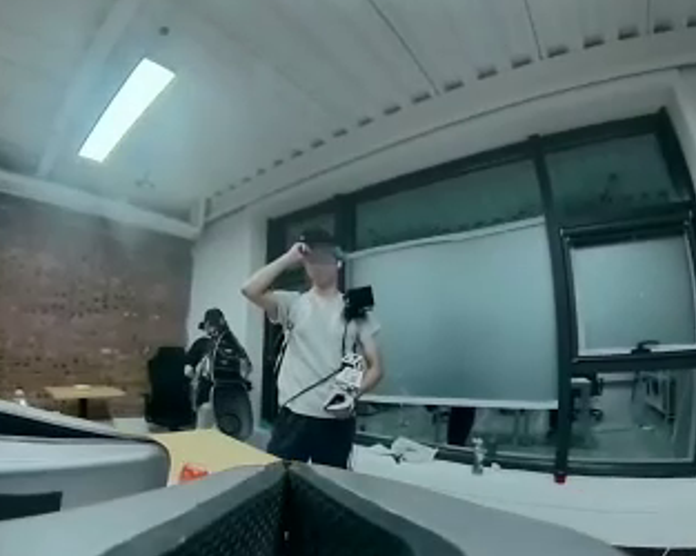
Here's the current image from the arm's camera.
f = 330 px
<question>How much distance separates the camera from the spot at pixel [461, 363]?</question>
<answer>It's about 2.298 metres away.</answer>
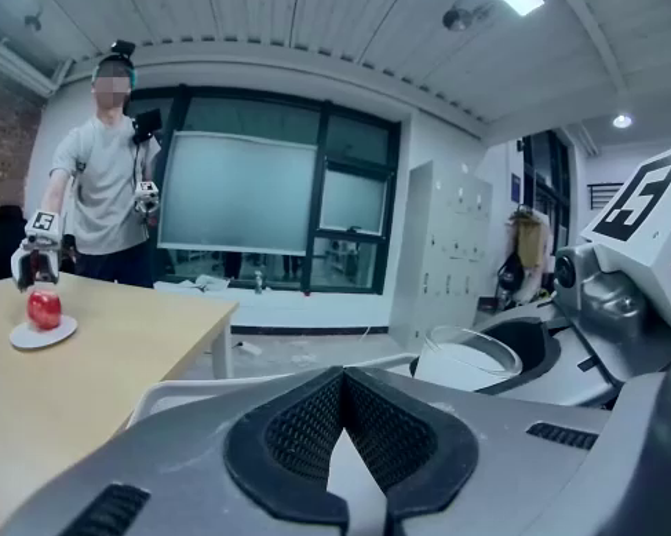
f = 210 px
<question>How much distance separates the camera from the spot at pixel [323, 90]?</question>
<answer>It's about 1.800 metres away.</answer>
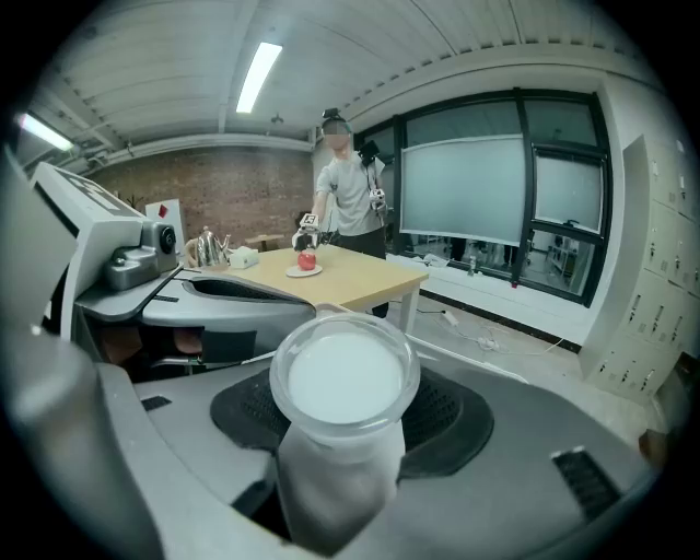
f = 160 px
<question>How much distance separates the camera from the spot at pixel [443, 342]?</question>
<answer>It's about 1.215 metres away.</answer>
